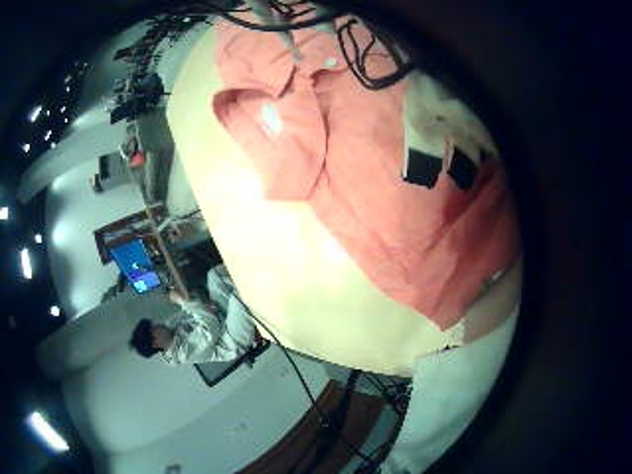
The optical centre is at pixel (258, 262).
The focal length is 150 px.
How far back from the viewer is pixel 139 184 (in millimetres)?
2782

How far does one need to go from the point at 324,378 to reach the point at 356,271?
5.483ft

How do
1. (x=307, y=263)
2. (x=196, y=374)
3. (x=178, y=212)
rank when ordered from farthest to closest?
(x=178, y=212)
(x=196, y=374)
(x=307, y=263)

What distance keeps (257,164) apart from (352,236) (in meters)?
0.12

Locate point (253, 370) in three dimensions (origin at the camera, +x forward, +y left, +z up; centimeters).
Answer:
(162.3, 6.0, -137.2)

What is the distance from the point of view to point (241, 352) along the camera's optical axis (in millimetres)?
958

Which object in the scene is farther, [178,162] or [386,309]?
[178,162]

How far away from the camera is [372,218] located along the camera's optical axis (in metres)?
0.09

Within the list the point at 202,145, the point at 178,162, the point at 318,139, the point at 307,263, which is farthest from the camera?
the point at 178,162

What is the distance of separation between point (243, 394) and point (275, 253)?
1903 mm

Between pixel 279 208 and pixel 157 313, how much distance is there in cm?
221.7

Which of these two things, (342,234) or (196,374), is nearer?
(342,234)

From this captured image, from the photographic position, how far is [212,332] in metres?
0.85

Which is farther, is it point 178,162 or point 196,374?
point 178,162

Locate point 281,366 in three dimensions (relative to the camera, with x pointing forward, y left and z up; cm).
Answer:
(154.8, -27.7, -125.5)

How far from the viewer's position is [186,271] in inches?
69.41

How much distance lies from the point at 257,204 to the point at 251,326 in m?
0.85

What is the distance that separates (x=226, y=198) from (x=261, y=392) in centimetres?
188.1

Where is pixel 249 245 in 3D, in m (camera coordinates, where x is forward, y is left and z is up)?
(0.251, 0.015, 0.029)

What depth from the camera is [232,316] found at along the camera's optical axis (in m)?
0.85

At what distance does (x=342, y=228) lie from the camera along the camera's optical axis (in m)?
0.11

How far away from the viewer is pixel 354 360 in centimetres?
17.6

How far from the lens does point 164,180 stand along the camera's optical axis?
2601mm
